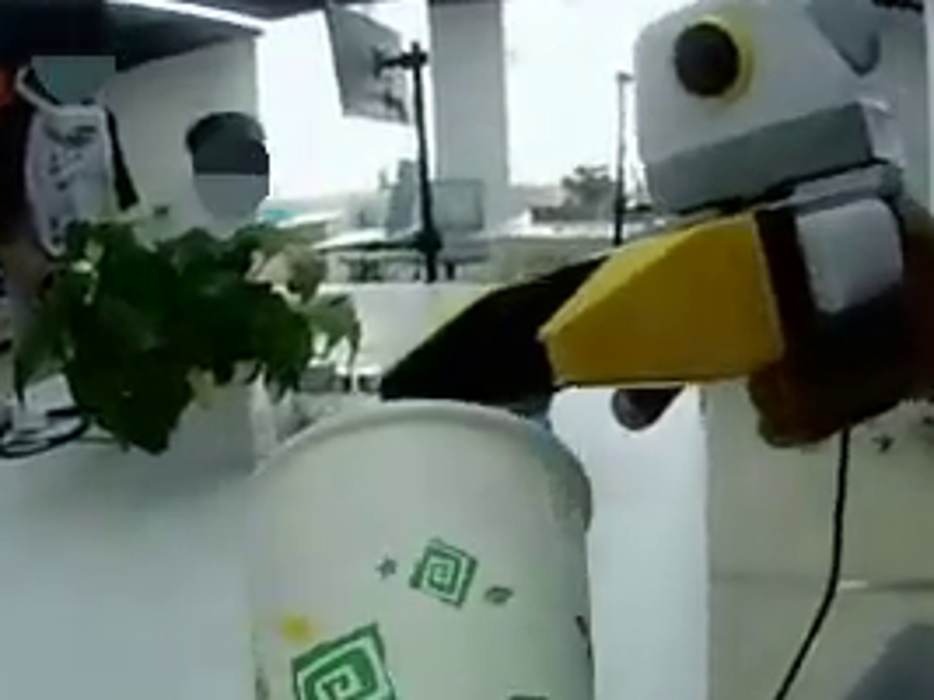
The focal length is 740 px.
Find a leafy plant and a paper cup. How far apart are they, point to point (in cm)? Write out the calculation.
Leafy plant: at (148, 323), depth ≈ 70.7 cm
Paper cup: at (421, 526), depth ≈ 11.0 cm
Difference across the image ≈ 31.0 cm
Depth difference = 70.7 − 11.0 = 59.7 cm
Total distance = √(difference across the image² + depth difference²) = √(31.0² + 59.7²) = 67.3 cm
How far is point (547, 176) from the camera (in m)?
5.416
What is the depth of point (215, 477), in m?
0.843
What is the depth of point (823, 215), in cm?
13.9
